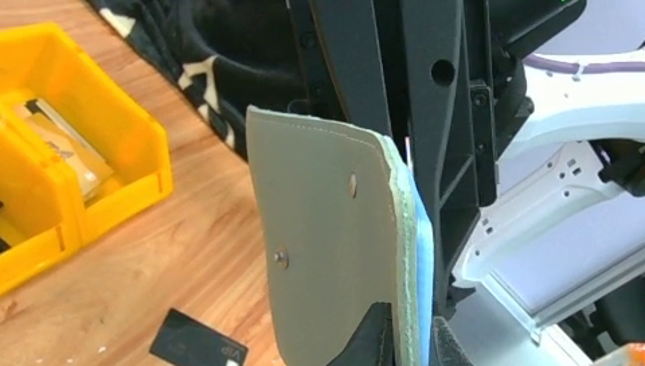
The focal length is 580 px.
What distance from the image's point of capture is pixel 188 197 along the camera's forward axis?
662 mm

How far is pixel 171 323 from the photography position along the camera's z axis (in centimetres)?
55.0

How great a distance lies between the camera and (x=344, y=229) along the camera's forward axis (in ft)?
0.54

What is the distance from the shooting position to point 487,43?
0.22 meters

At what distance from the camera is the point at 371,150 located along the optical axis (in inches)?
5.63

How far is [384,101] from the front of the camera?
19.2cm

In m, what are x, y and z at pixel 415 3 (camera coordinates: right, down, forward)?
(0.030, -0.057, 0.189)

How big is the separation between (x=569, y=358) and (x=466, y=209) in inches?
33.88

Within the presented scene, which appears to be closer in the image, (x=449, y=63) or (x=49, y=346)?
(x=449, y=63)

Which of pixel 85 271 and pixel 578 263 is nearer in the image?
pixel 85 271

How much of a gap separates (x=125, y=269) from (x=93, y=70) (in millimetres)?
186

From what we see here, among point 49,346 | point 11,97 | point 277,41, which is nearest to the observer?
point 49,346

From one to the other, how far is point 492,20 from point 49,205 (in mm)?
376

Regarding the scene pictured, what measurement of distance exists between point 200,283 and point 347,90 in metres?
0.44

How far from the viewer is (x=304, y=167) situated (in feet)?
0.60

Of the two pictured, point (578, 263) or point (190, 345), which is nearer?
point (190, 345)

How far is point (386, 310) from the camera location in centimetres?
13.3

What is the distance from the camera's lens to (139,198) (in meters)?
0.57

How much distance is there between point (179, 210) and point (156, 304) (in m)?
0.12

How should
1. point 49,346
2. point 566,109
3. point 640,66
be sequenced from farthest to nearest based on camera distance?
1. point 49,346
2. point 640,66
3. point 566,109

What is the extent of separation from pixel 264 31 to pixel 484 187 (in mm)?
517

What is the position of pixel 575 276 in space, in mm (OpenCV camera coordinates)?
(413, 151, 890)

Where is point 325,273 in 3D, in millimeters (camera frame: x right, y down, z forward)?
(1, 28, 180)
